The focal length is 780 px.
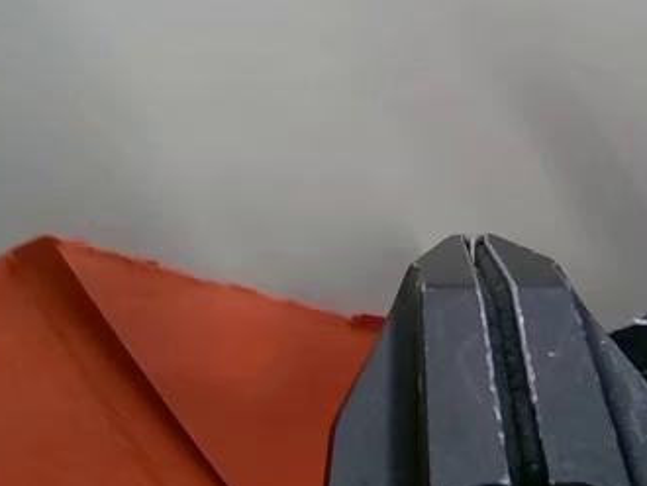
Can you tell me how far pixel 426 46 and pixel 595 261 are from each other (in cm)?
5.3

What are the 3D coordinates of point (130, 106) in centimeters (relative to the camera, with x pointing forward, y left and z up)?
(11.8, 2.8, 2.0)

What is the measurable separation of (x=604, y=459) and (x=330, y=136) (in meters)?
0.080

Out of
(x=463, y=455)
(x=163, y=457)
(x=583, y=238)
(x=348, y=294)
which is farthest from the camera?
(x=583, y=238)

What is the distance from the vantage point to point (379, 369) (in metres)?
0.071

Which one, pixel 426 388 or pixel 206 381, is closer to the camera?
pixel 426 388

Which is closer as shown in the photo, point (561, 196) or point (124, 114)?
point (124, 114)

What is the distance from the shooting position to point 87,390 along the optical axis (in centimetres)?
9.4

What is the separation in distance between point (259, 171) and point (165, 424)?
42mm

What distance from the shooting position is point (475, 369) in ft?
0.217

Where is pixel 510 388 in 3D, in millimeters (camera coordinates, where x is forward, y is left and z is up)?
(66, -16, -13)

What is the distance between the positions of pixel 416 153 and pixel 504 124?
2.4 centimetres

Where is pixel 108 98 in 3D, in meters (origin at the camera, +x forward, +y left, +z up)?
(0.117, 0.031, 0.021)

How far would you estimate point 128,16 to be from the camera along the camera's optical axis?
0.416 ft

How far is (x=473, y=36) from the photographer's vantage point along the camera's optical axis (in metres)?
0.156

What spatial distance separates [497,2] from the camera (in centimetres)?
16.6

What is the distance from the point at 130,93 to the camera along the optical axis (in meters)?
0.119

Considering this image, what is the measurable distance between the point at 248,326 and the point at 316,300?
1.1 cm

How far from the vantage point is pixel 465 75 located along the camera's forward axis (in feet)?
0.489

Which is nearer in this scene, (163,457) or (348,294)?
(163,457)

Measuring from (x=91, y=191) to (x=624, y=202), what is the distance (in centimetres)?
9.8

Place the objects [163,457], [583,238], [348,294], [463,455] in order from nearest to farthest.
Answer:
[463,455] → [163,457] → [348,294] → [583,238]

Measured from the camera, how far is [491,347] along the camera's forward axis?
2.71 inches
